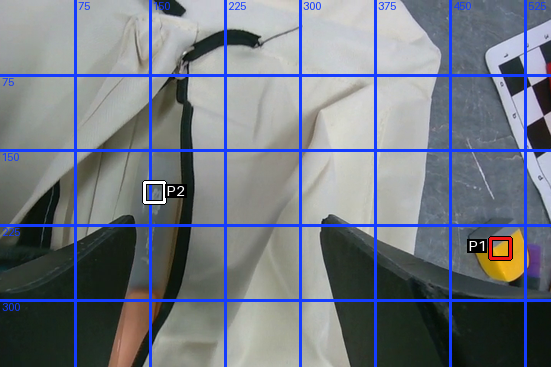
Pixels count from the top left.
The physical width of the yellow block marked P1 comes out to 4.7 cm.
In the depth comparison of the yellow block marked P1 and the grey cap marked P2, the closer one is the grey cap.
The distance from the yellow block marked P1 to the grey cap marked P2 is 32.4 cm.
